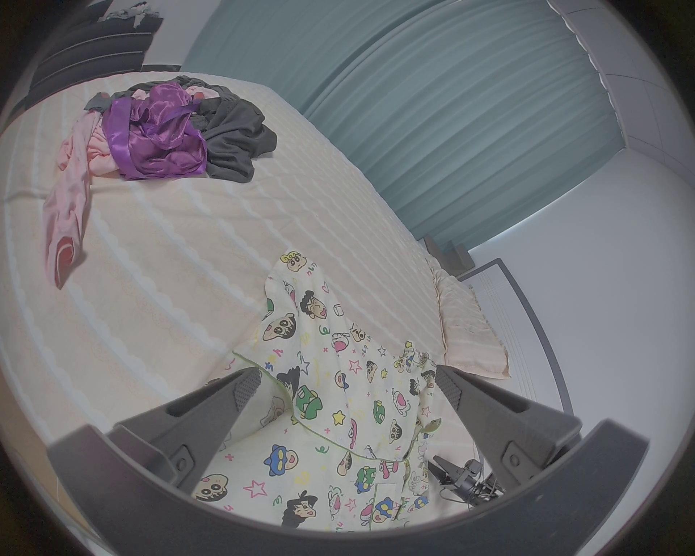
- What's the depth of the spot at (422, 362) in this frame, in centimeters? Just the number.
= 50.1
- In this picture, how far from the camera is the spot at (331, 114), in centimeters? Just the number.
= 106.2
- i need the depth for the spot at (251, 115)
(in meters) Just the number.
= 0.319
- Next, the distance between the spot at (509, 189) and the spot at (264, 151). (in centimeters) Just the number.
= 169.2
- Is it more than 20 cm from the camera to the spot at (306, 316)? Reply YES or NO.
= YES
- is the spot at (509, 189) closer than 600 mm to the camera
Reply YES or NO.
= NO
